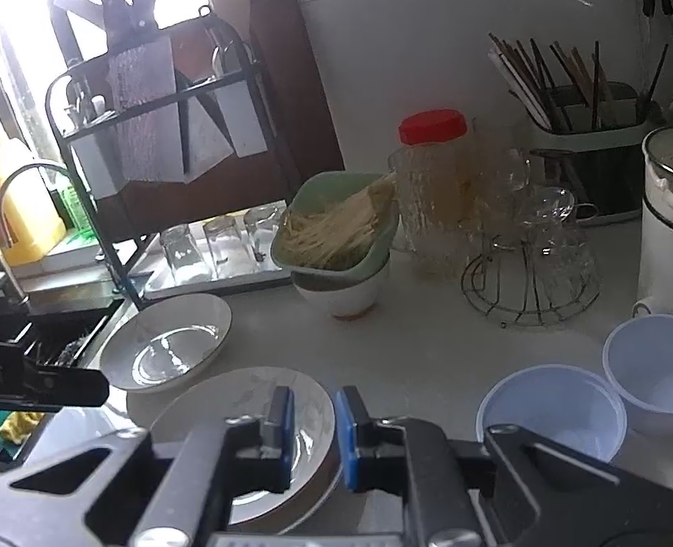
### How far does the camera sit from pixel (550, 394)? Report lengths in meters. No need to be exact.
around 0.38m

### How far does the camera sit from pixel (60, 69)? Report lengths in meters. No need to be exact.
around 0.84m

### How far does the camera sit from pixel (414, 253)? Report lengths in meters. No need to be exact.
around 0.61m

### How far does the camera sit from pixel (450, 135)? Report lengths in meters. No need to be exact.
around 0.62m

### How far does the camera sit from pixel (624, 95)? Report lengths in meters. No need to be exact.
around 0.58m

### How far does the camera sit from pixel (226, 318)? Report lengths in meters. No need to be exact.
around 0.60m

